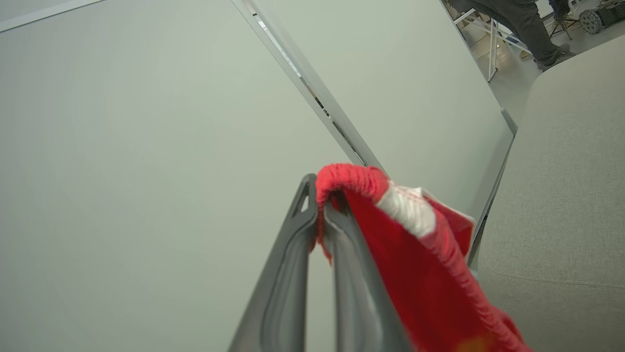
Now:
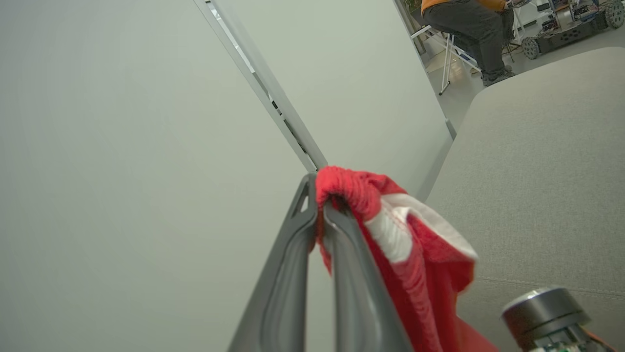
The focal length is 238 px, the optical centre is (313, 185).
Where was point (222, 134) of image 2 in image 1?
[275, 140]
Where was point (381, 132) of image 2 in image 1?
[432, 127]
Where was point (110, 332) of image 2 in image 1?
[180, 338]
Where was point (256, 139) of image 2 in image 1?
[306, 143]
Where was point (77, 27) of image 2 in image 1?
[140, 48]
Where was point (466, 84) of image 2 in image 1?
[515, 70]
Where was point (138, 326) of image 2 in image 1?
[206, 333]
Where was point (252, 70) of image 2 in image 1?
[298, 75]
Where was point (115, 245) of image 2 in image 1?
[183, 253]
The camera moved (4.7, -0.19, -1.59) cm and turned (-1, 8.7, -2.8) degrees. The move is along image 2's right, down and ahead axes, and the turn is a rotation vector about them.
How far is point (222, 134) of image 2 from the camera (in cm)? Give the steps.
In image 1: (275, 140)
Lens distortion: small
Without the rotation = (275, 140) rotated by (1, -8.7, 2.8) degrees = (239, 131)
Disparity in x = 239 − 222 = 17 px
Pixels from centre = 239 − 313 = -74 px
Depth = (focal length × move right − pixels from centre × move ahead) ÷ disparity = (238 × 4.7 − (-74) × (-1.59)) ÷ 17 = (1118.6 − 117.66) ÷ 17 = 1000.94 ÷ 17 = 58.9 cm
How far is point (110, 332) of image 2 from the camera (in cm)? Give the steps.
In image 1: (180, 338)
Lens distortion: too large to triangulate
Depth ≈ 41.5 cm
